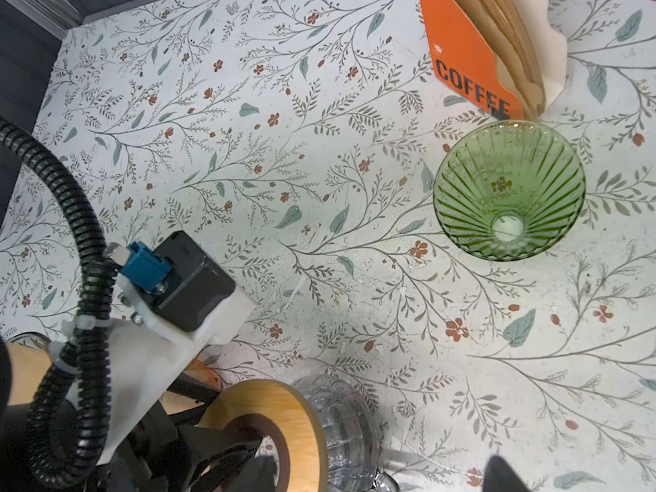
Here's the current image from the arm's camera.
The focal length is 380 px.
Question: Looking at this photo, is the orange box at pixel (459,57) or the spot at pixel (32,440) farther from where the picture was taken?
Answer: orange box at pixel (459,57)

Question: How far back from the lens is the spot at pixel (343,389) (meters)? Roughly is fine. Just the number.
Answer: 0.33

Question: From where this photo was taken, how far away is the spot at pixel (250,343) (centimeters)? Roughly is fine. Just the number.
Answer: 40

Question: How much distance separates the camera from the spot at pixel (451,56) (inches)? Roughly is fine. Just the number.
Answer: 13

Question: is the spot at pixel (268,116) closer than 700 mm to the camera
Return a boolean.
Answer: true

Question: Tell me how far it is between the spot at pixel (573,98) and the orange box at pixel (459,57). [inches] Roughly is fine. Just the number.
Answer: 4

